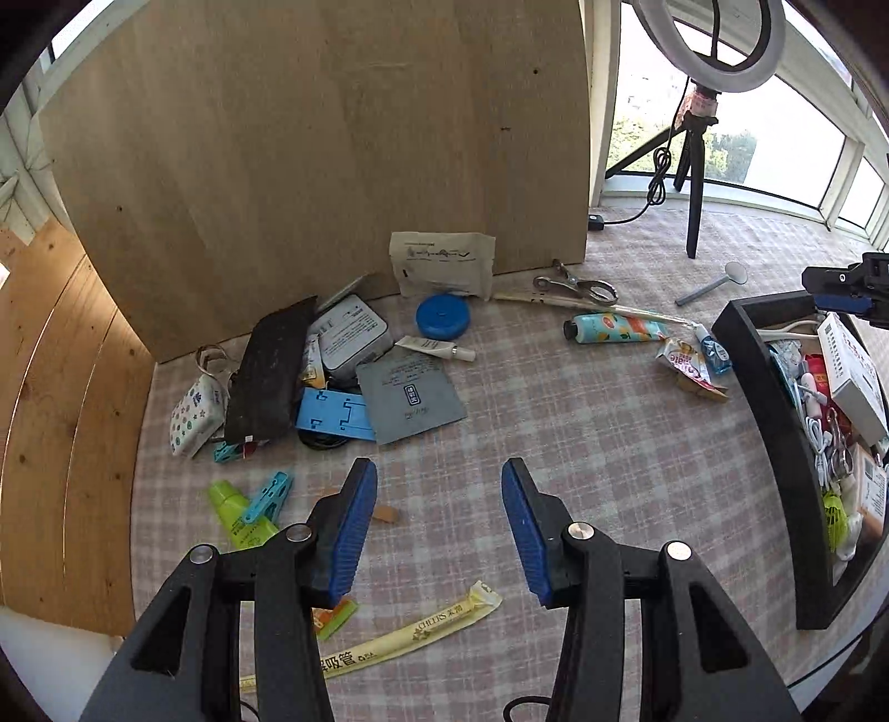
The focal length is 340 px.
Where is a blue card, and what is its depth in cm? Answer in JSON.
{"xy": [334, 414], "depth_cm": 25.5}
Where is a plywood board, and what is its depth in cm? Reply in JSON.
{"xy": [310, 144], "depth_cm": 20.6}
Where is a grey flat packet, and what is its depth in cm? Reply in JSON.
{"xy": [411, 391], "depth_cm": 26.9}
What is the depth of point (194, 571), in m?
0.054
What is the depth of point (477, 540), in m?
0.213
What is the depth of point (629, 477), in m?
0.219
